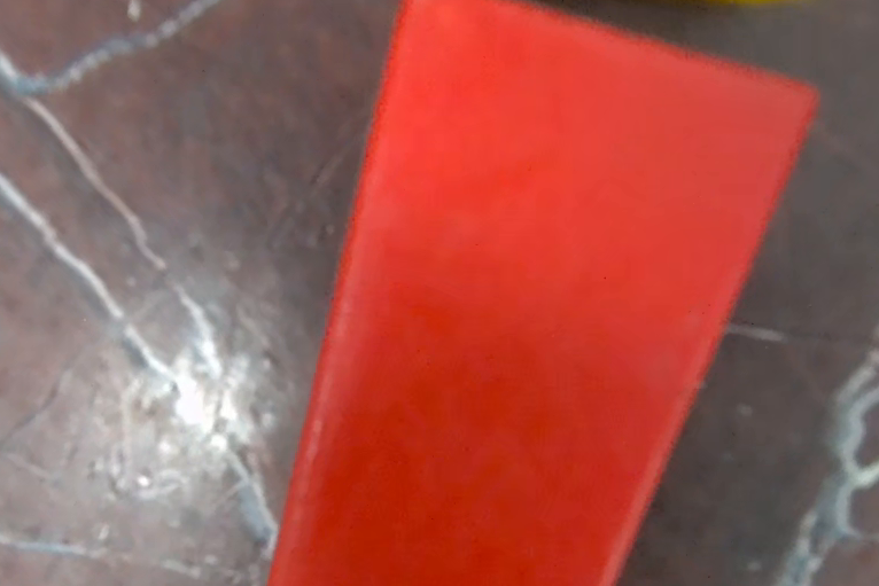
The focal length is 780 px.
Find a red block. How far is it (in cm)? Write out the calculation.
Pixel: (599, 320)
Edge pixels: (327, 330), (676, 432)
Apparent size = √((676 − 327)² + (432 − 330)²) = 364 px
Physical size ≈ 2.8 cm
Depth = focal length × physical size ÷ apparent size = 780 × 2.8 ÷ 364 = 6.0 cm
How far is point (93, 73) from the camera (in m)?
0.071
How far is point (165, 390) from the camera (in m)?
0.081
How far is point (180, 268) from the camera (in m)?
0.077
